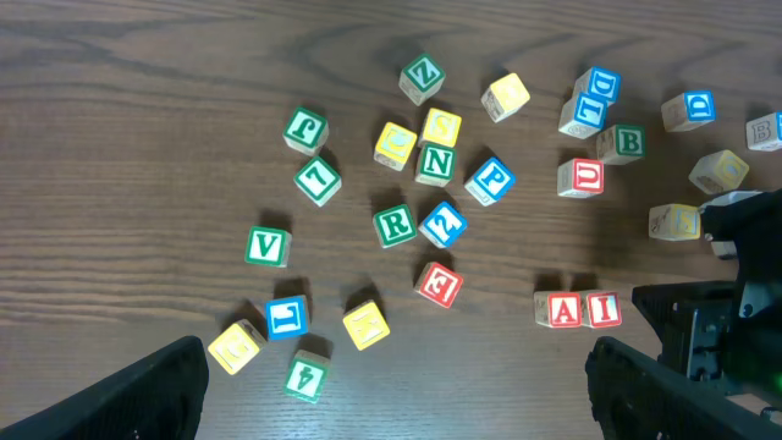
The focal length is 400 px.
Input: Up or down: where is the yellow cube seen at (364, 323) in the image relative to the yellow-faced cube seen at (395, 146)?
Output: down
Input: Does the yellow cube seen at (364, 323) measure wider than 7 centimeters?
Output: no
Input: is the yellow-faced cube seen at (395, 146) less than 1.3 centimeters across
Output: no
